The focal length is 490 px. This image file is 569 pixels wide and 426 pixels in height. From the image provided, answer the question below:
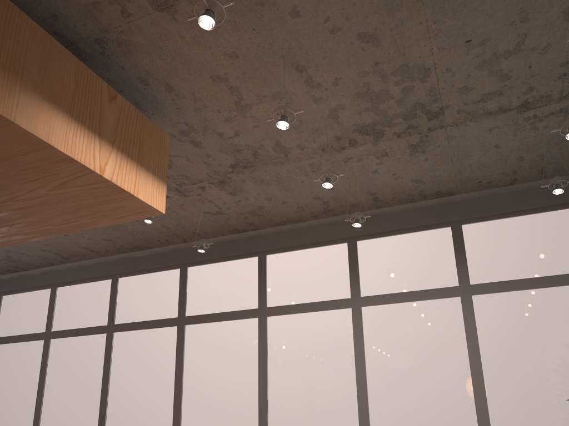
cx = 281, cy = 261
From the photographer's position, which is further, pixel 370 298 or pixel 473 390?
pixel 370 298

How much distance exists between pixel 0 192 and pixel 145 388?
3.27m

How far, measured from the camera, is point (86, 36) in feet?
8.96

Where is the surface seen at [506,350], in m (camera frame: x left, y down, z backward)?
(-1.93, 0.77, -4.20)

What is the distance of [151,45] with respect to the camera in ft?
9.22

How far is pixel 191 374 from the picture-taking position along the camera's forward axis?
534cm

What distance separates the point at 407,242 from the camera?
4.81 m

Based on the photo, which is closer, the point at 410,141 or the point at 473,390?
the point at 410,141

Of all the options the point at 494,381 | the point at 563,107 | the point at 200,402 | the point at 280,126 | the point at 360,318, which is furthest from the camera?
the point at 200,402

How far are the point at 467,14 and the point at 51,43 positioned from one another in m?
2.17

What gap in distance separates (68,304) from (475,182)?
16.6 ft

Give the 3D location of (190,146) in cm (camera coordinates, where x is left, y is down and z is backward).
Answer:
(70, -90, -383)

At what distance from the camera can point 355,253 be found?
4.98 metres

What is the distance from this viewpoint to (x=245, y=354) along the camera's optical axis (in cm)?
515

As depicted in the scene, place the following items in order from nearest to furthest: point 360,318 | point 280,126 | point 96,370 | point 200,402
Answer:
point 280,126 < point 360,318 < point 200,402 < point 96,370

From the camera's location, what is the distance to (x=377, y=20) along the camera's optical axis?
266 centimetres

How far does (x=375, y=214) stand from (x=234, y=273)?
1683 mm

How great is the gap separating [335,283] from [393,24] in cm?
276

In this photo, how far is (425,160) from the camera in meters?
4.11

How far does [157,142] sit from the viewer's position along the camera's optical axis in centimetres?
319

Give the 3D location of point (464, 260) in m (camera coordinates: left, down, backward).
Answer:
(-1.70, 0.00, -4.54)

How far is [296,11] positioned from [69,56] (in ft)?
3.98

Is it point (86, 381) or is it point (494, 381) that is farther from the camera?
point (86, 381)
